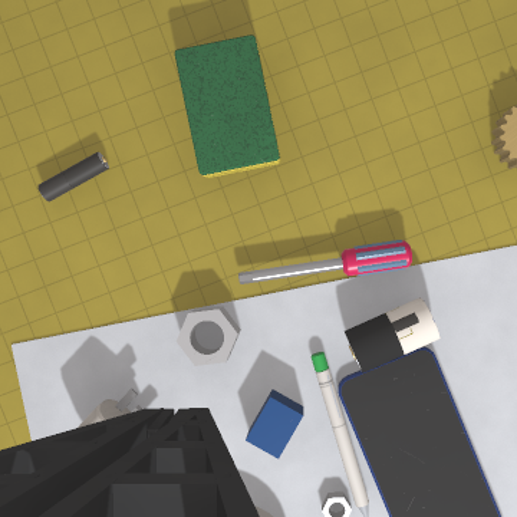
1. How far does the block @ [275, 424] sit from the gripper fingertips?
[a] 508 millimeters
[b] 1443 millimeters
[c] 856 millimeters
[d] 301 millimeters
[d] 301 millimeters
2. Need the vertical delta between the gripper's pointing axis and the nut @ [336, 499] in end-effector coordinates.
[a] down by 148 millimeters
[b] up by 148 millimeters
[a] down by 148 millimeters
3. Measured only along the gripper's pointing direction, how far away from the fingertips is the pen?
[a] 114 millimeters
[b] 186 millimeters
[c] 491 millimeters
[d] 302 millimeters
[d] 302 millimeters
4. What direction, left or right, puts the gripper in line with the screwdriver?
[a] right
[b] left
[a] right
5. Along the tool's pointing axis, how far past the tip is the sponge @ [227, 106]?
[a] 291 millimeters
[b] 200 millimeters
[a] 291 millimeters
6. how far is the hand from the phone at the finger tips
[a] 339 millimeters
[b] 149 millimeters
[c] 225 millimeters
[a] 339 millimeters
